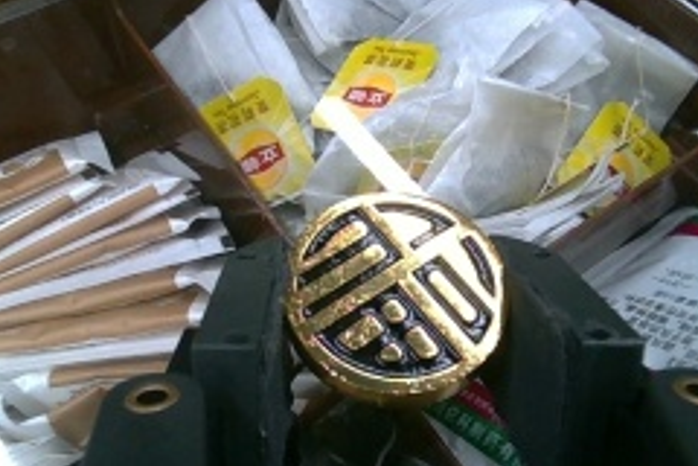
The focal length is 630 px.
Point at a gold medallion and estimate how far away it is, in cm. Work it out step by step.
Pixel: (396, 292)
Opposite edges: (287, 286), (504, 313)
Span in the image = sqrt((504 - 287)^2 + (313 - 286)^2) = 219 px
Real span ≈ 2.9 cm
Distance from the camera = focal length * real span / span in the image = 630 * 2.9 / 219 = 8.3 cm
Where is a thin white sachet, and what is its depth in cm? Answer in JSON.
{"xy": [24, 176], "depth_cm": 15.5}
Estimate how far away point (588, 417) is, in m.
0.071
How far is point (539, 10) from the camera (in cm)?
16.5
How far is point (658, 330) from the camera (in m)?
0.140
